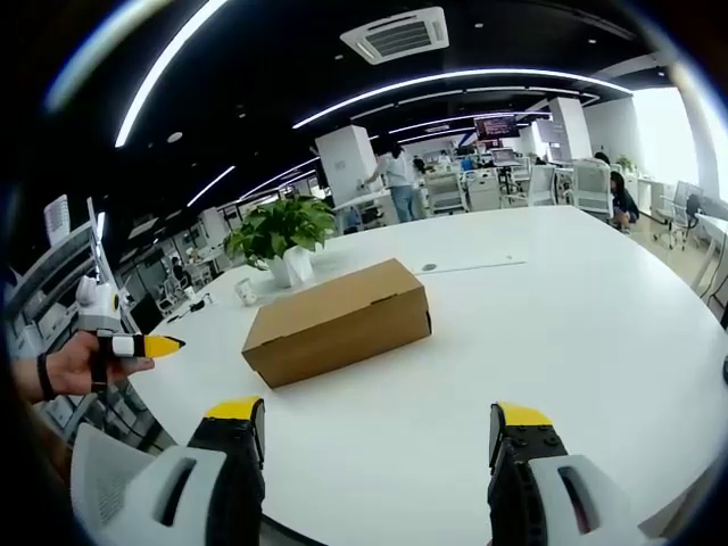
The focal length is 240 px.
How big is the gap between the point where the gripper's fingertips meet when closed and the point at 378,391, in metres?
0.194

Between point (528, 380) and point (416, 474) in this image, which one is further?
point (528, 380)

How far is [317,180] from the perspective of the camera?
547.9 centimetres

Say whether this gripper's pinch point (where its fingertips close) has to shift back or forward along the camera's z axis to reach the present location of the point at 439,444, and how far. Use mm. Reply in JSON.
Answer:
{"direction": "forward", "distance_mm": 85}

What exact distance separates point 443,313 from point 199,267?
5.746 metres

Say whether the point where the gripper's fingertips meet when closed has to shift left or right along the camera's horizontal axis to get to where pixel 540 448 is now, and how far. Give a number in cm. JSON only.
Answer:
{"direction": "right", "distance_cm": 4.7}

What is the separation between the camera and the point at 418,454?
0.685 ft

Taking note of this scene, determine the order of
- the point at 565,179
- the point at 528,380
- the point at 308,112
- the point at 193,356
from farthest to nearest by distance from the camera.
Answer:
1. the point at 308,112
2. the point at 565,179
3. the point at 193,356
4. the point at 528,380

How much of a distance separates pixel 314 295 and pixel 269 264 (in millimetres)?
432

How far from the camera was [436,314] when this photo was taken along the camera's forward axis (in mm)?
423

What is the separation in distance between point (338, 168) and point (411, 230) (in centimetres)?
510.9

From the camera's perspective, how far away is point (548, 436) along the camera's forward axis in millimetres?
63

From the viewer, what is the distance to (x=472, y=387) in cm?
26.4

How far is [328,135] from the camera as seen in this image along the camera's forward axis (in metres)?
4.816

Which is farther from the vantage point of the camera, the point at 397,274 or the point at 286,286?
the point at 286,286

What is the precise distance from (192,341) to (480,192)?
3.268 m

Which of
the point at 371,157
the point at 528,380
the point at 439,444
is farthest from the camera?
the point at 371,157

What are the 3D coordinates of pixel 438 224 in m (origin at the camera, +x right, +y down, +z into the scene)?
(0.265, -0.296, 0.977)

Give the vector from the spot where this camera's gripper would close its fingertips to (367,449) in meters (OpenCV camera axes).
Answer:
(-0.021, 0.121, 0.101)

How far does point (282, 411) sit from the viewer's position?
311mm

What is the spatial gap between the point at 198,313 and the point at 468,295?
1.132 metres

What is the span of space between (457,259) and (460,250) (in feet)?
0.223

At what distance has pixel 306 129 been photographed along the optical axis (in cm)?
413.4

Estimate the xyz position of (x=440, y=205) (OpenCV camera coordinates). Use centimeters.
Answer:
(87.9, -121.0, 305.6)

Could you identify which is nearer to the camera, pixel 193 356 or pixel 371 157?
pixel 193 356

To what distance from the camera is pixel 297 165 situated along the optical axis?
17.421 feet

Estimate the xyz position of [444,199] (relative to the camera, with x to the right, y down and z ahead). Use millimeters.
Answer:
(919, -1279, 3002)
